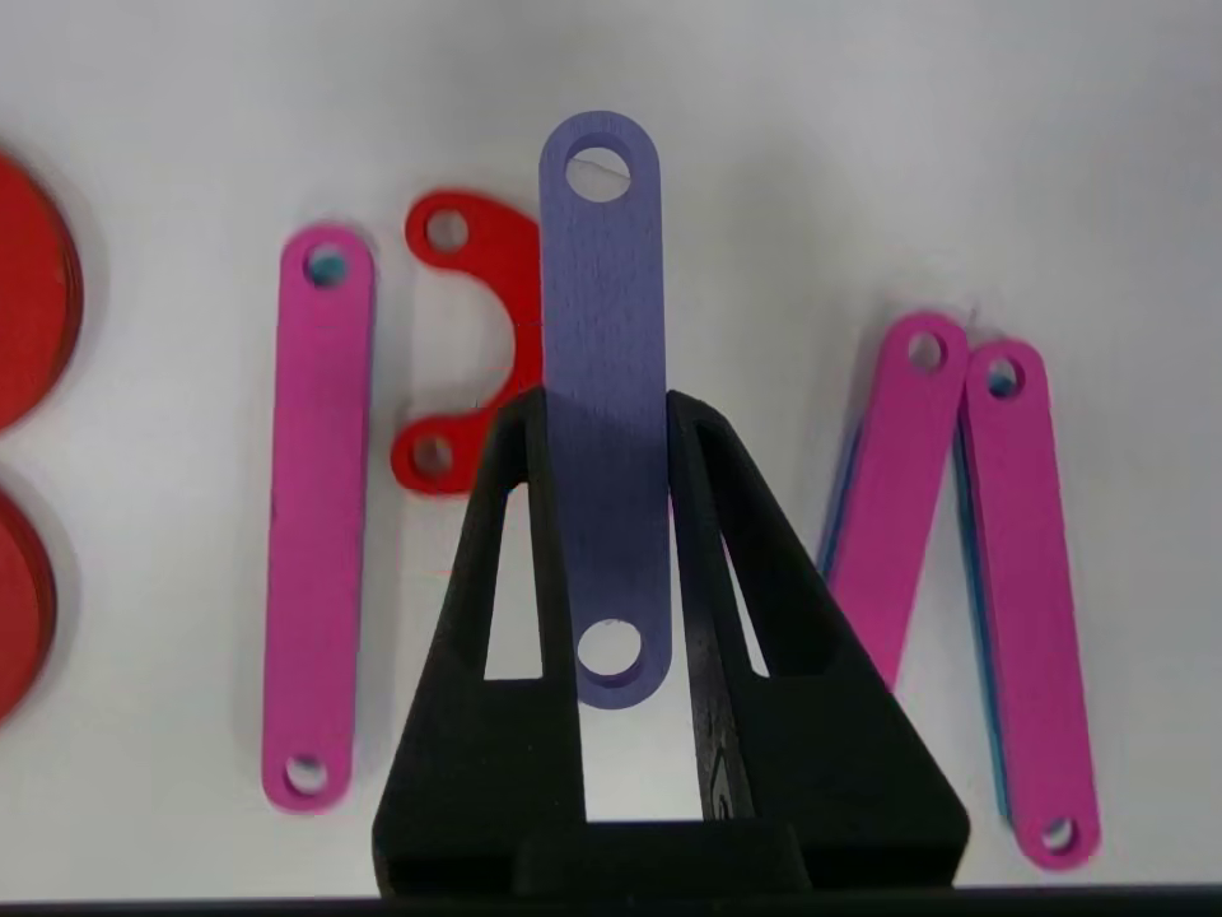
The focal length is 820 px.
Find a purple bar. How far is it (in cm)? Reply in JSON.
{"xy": [601, 293], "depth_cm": 11.9}
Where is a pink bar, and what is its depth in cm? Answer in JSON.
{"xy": [317, 508], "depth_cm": 18.0}
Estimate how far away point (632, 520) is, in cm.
12.1
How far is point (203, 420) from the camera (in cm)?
18.7
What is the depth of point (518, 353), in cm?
18.7
